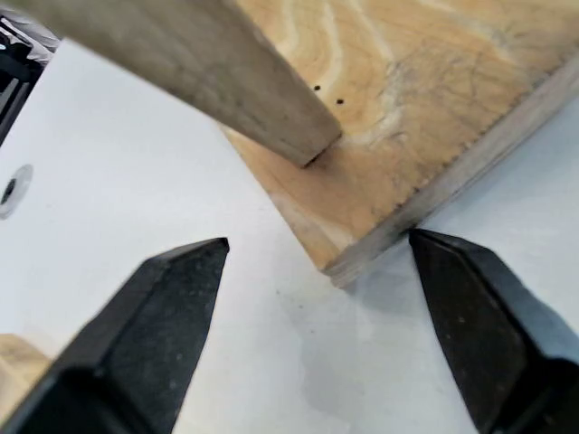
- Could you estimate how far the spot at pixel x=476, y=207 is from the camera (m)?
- about 0.098 metres
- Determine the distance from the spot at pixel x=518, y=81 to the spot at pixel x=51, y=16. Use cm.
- about 10.4 centimetres
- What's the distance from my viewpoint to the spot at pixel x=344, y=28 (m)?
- about 0.099 metres
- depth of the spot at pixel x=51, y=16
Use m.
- about 0.041 metres
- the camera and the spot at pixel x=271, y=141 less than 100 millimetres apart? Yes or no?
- yes
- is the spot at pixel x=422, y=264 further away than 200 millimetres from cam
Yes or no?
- no
